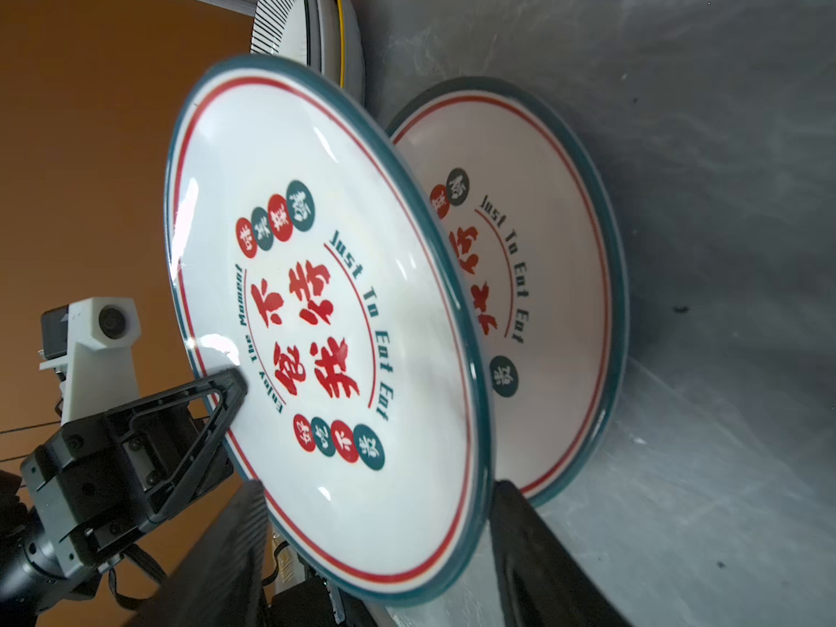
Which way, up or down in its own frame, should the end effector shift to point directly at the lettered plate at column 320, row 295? up
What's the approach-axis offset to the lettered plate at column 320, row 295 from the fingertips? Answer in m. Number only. 0.064
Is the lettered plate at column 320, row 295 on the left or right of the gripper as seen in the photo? left
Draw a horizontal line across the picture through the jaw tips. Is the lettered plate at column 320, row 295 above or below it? above
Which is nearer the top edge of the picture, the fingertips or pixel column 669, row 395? pixel column 669, row 395
